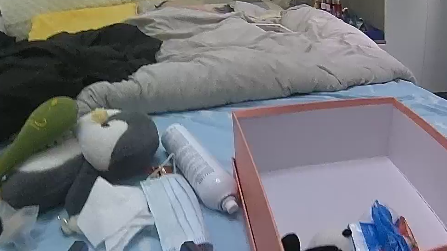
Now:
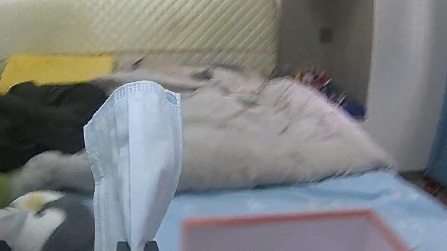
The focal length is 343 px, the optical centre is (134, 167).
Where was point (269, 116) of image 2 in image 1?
[293, 37]
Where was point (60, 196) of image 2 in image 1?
[119, 111]
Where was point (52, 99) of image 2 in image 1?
[90, 41]
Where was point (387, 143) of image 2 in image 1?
[409, 65]
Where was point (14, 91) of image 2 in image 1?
[52, 38]
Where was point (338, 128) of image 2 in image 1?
[358, 45]
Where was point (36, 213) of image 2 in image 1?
[102, 124]
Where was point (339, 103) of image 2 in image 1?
[357, 27]
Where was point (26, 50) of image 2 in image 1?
[50, 8]
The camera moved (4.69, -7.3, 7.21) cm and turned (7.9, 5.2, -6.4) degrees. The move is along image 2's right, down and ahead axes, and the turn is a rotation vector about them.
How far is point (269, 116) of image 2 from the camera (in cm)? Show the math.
In image 1: (293, 37)
Lens distortion: too large to triangulate
Depth ~ 102.1 cm
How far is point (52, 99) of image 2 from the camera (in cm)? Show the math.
In image 1: (90, 41)
Lens distortion: too large to triangulate
Depth ~ 107.9 cm
